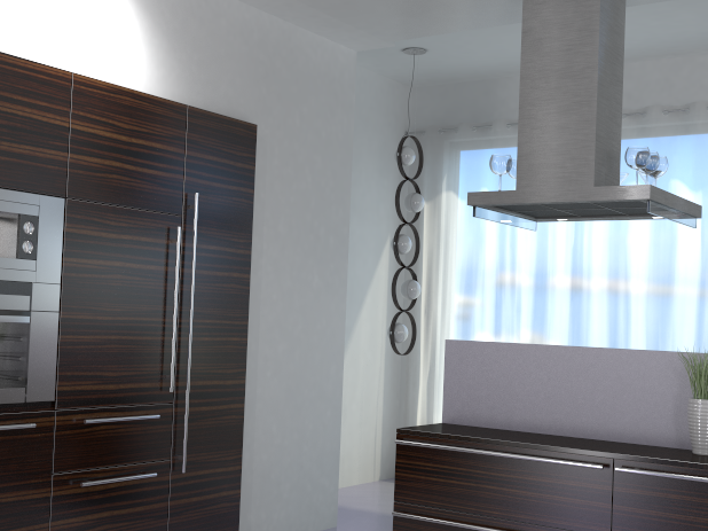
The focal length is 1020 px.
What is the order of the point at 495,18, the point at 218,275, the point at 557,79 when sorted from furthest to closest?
the point at 495,18 → the point at 218,275 → the point at 557,79

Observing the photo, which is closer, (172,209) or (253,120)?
(172,209)

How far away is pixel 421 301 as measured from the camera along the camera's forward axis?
8.95 m

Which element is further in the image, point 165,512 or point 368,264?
point 368,264

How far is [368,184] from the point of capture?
8660 millimetres

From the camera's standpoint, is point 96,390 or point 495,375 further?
point 495,375

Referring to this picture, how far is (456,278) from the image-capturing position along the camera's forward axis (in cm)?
878

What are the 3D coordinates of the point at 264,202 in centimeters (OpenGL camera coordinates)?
(-54, 38, -610)

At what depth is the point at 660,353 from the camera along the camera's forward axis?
4.86m

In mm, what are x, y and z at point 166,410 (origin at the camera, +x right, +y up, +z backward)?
(-990, -763, -5316)

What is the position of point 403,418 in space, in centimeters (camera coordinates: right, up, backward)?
(44, -135, -903)

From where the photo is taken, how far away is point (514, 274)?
8.52 metres

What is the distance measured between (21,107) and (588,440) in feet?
10.1

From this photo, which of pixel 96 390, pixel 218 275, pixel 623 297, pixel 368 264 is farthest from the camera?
pixel 368 264

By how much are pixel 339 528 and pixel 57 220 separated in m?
3.09

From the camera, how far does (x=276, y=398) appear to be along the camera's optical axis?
6.21 m

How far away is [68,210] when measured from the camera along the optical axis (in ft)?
15.6

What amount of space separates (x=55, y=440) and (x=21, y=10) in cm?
199

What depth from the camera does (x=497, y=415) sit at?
5.29 metres

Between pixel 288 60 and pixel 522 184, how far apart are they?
1.79 meters

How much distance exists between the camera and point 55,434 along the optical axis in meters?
4.70

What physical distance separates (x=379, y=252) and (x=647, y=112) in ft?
8.03

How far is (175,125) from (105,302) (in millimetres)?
1049
